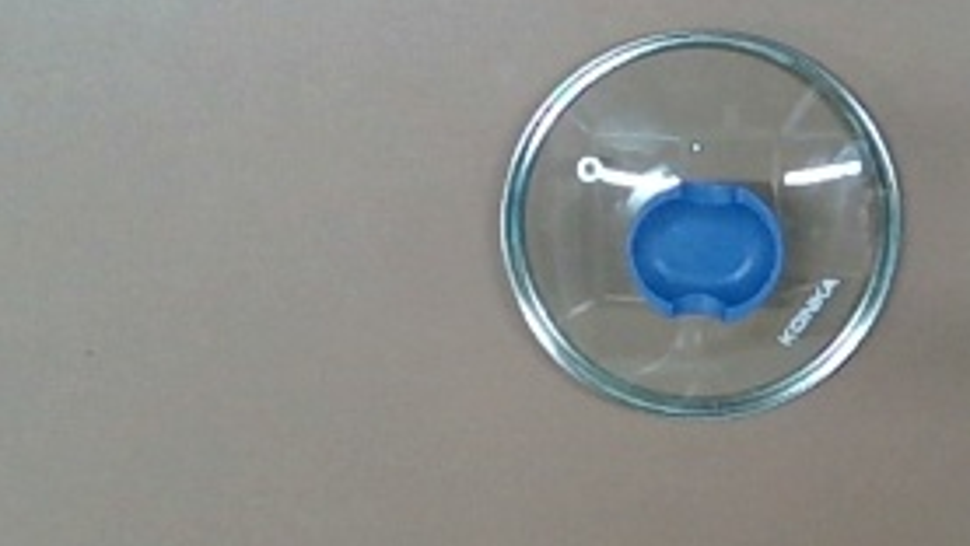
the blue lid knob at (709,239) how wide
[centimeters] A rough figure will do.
Close to 6 cm.
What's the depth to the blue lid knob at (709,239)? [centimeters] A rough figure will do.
Around 53 cm.
